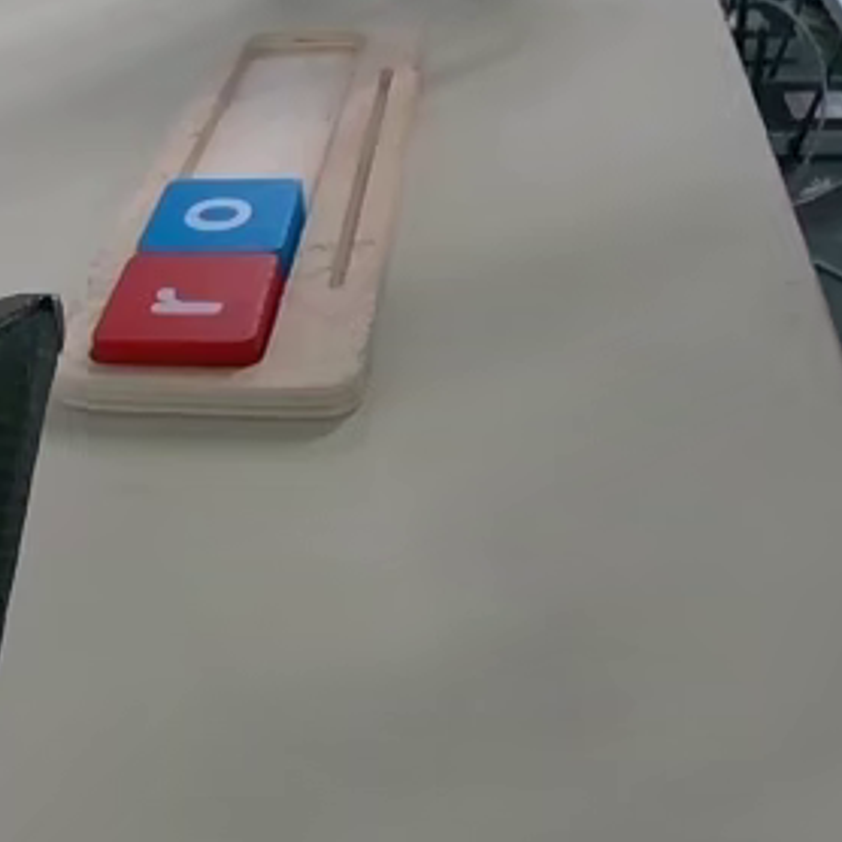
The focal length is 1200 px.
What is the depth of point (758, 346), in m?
0.21
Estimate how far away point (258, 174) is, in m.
0.27
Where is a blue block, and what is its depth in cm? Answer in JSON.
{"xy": [207, 216], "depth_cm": 23.8}
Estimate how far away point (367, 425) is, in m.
0.20
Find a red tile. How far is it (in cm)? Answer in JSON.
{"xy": [192, 310], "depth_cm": 21.1}
